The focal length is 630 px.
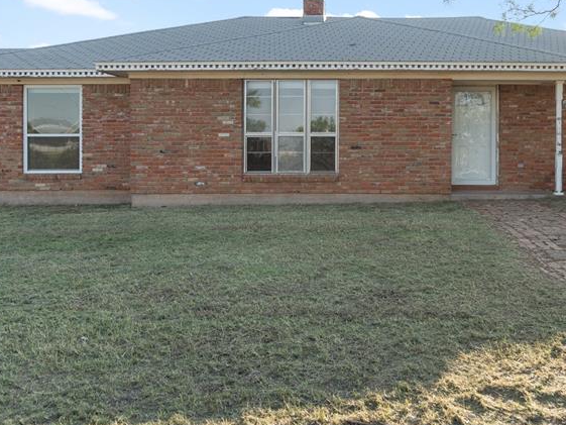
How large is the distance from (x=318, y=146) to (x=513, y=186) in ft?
14.0

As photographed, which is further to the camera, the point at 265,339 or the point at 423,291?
the point at 423,291

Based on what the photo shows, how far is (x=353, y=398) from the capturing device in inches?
149

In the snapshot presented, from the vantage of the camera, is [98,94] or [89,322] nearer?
[89,322]

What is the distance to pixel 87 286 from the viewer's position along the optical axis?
6328 mm

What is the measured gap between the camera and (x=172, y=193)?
12.5 meters

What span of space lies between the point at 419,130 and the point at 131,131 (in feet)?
18.4

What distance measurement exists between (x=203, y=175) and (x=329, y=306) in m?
7.27

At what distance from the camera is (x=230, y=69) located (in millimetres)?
11801

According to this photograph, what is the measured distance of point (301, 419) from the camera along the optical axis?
3548mm

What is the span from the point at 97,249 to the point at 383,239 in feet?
12.4

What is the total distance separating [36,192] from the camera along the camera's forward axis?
1317 cm

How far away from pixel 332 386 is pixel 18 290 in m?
3.67

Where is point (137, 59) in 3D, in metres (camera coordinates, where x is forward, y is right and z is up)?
(11.85, -2.78, 2.94)

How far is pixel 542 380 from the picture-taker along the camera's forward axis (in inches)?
160

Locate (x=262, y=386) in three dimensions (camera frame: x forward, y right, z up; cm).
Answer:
(399, -13, -107)

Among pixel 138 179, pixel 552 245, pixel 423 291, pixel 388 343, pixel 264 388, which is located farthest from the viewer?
pixel 138 179

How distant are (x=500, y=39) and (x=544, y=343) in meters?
12.3

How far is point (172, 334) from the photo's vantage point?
192 inches

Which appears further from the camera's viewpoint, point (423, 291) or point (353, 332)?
point (423, 291)

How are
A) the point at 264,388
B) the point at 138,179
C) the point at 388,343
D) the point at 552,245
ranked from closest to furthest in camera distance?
the point at 264,388 < the point at 388,343 < the point at 552,245 < the point at 138,179

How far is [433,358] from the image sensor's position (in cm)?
440

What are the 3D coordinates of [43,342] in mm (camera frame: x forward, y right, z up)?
(4732, -1785, -966)
